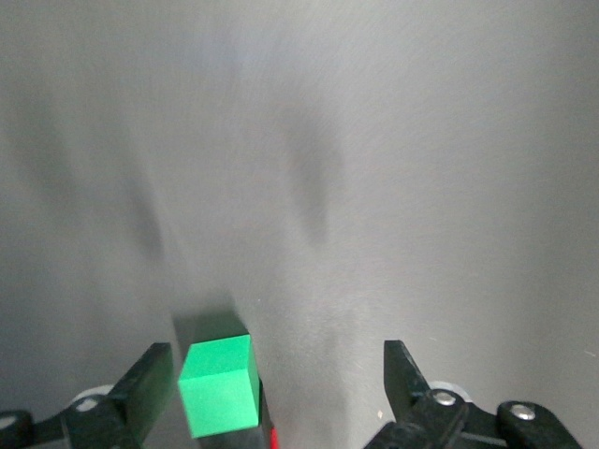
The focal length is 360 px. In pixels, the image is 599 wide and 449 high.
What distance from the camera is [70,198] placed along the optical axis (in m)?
0.192

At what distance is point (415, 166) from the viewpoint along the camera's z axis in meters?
0.206

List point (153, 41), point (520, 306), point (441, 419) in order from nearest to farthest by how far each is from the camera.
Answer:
point (441, 419) → point (153, 41) → point (520, 306)

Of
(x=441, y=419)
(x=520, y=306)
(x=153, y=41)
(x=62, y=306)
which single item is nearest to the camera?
(x=441, y=419)

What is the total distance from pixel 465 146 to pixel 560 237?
0.089 metres

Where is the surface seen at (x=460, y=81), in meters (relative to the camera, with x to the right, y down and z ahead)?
(0.087, -0.080, 0.197)

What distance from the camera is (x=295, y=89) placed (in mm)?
189

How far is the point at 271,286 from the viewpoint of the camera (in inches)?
8.47

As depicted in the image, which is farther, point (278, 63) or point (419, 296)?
point (419, 296)

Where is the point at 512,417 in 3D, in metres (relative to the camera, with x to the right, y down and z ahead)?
(0.055, 0.050, 0.094)

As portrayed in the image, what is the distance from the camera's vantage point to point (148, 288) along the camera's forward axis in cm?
20.8

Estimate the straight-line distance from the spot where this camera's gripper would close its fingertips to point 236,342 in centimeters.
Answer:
5.8

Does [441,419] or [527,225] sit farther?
[527,225]

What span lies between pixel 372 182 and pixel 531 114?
0.098 meters

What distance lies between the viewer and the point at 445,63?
0.193 m

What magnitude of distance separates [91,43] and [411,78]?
163 millimetres

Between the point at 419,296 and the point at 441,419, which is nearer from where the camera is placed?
the point at 441,419

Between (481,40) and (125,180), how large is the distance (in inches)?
8.04

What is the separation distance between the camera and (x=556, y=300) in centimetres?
23.7

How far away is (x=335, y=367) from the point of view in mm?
232

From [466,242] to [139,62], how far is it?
0.679ft

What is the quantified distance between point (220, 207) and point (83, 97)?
0.086 m

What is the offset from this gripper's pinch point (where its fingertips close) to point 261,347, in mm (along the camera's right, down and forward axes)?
(-15, 11, 60)

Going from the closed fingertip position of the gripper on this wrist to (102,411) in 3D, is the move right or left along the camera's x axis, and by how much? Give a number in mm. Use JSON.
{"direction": "left", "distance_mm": 46}

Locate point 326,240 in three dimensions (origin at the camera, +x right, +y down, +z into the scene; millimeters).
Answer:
(14, 7, 211)

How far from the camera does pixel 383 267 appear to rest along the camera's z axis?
0.718ft

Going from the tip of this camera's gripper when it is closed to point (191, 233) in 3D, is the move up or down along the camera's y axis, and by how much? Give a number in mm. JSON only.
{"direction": "up", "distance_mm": 60}
